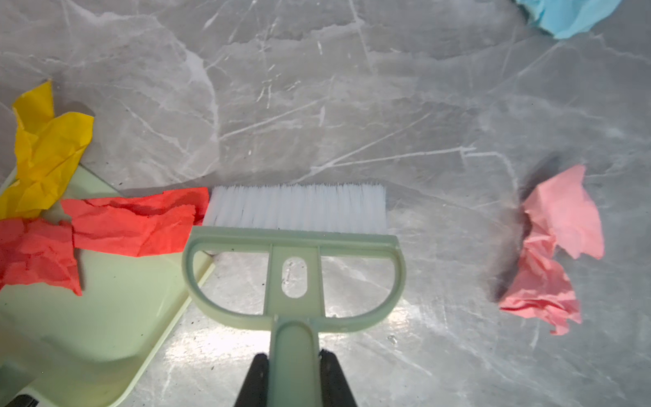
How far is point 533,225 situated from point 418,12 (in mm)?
133

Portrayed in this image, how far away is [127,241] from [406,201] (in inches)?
6.98

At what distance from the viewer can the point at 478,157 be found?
180mm

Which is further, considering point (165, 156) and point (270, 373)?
point (165, 156)

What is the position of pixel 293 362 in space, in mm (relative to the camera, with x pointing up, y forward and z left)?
(-45, 82, 10)

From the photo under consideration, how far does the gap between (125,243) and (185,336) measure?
0.231ft

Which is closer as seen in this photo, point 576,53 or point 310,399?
point 310,399

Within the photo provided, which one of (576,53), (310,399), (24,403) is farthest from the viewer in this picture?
(576,53)

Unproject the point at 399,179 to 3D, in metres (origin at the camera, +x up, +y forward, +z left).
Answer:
(0.014, 0.177, -0.044)

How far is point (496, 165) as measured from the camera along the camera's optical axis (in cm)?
18.1

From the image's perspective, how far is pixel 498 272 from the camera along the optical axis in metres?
0.187

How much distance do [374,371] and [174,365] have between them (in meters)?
0.136

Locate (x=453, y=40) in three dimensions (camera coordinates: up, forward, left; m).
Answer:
(0.089, 0.173, -0.073)

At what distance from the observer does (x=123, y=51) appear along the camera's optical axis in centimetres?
15.9

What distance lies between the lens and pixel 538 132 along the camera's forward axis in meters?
0.181

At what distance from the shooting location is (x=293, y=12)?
0.165m

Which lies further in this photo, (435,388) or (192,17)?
(435,388)

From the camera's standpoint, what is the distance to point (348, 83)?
0.171m

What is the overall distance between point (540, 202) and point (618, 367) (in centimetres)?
11.9

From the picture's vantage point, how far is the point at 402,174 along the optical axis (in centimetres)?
17.7

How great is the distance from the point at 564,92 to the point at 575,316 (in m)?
0.118

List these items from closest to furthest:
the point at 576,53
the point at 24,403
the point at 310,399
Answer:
1. the point at 310,399
2. the point at 24,403
3. the point at 576,53

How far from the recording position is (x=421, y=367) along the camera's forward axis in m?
0.189
